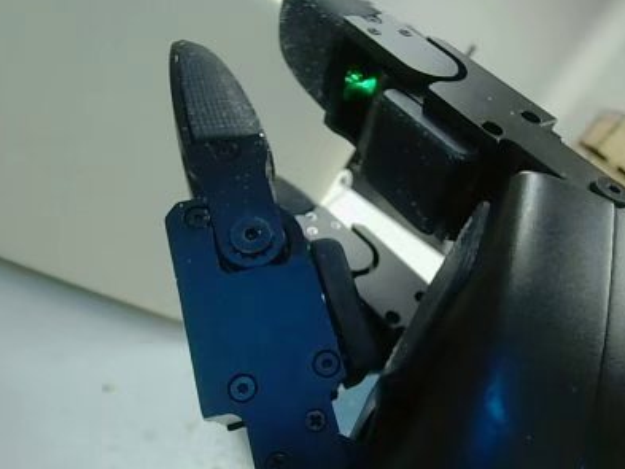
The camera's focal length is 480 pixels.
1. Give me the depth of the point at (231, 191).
It's about 8.4 centimetres away.
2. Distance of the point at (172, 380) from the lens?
It's 22.8 centimetres away.
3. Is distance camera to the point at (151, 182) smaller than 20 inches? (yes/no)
yes
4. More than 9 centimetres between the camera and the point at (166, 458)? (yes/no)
yes
